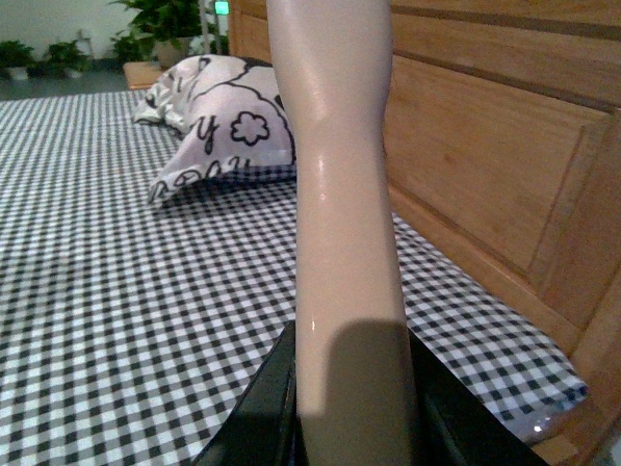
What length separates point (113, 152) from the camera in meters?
0.969

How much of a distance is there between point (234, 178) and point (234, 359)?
44.3 cm

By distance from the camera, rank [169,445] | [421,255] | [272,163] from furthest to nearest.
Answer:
1. [272,163]
2. [421,255]
3. [169,445]

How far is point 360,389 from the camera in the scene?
0.073m

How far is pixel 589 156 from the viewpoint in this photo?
411 millimetres

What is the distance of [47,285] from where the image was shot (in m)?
0.535

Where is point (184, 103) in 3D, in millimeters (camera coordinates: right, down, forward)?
(-279, -286, 921)

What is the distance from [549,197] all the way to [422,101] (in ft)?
0.820

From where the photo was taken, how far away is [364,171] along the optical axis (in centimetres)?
9.7

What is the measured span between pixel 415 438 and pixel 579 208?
44.4 cm

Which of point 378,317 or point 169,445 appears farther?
point 169,445

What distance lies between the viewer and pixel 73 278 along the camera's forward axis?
550 mm

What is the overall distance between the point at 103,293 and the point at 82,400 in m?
0.168

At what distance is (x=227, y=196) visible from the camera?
30.85 inches

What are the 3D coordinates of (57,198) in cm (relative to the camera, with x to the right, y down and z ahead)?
(-46.6, -6.4, 76.0)

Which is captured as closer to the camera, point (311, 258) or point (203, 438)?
point (311, 258)

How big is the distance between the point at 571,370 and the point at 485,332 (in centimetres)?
9.5

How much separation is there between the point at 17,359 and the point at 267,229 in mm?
376

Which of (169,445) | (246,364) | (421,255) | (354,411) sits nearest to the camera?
(354,411)

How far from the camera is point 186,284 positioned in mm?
545

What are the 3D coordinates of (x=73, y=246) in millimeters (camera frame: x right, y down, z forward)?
(-358, 20, 619)

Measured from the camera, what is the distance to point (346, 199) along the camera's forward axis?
93 mm

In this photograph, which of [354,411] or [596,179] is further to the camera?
[596,179]
